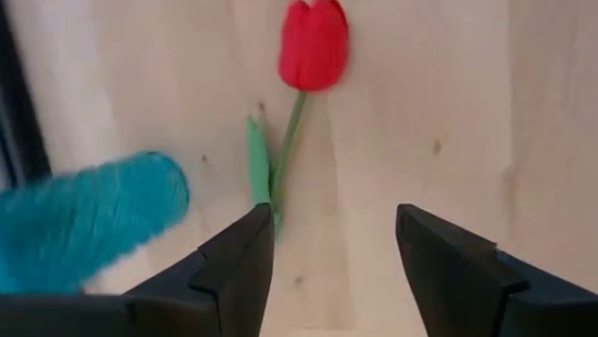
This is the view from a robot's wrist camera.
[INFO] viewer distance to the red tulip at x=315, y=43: 17 centimetres
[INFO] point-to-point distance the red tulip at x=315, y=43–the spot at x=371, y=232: 11 centimetres
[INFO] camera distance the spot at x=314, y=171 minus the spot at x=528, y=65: 4 centimetres
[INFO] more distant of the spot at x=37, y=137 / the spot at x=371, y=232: The spot at x=37, y=137
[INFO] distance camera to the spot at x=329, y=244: 21 centimetres
